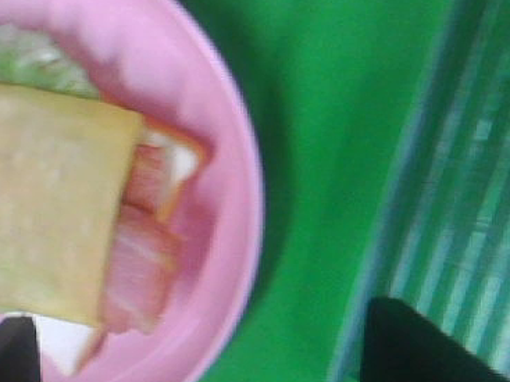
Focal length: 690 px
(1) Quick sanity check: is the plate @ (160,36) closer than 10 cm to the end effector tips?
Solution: no
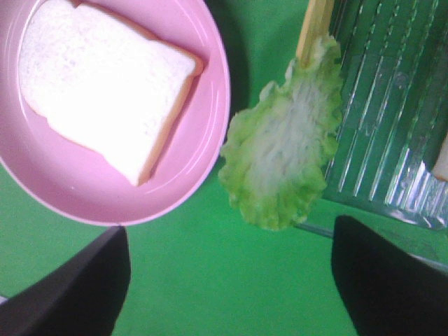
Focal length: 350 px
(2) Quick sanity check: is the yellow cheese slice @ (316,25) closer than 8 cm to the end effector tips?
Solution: no
